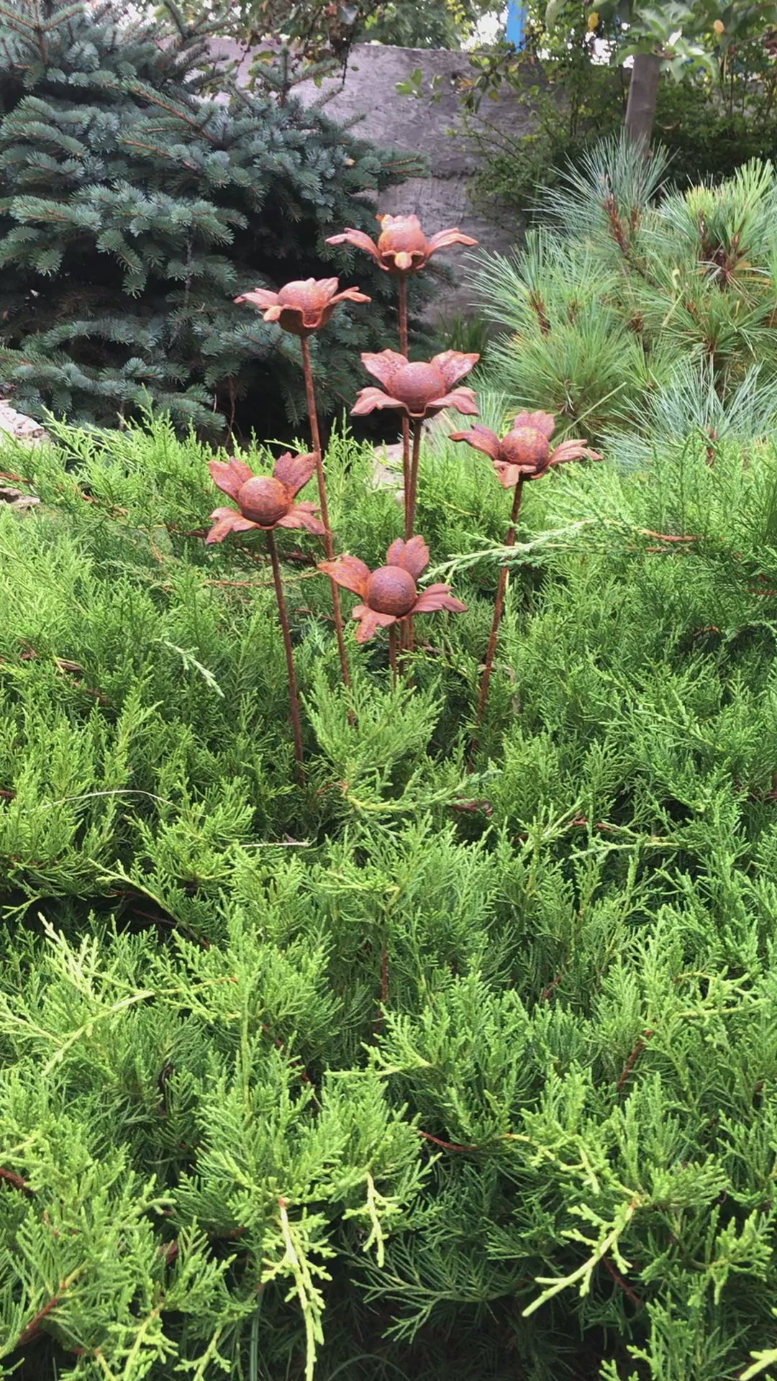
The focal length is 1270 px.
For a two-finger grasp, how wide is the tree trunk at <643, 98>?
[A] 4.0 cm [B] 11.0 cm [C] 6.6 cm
C
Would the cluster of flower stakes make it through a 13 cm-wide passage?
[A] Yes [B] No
B
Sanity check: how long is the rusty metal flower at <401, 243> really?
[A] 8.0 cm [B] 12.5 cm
B
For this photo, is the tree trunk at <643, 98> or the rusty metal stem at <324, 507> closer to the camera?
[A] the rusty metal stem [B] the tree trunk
A
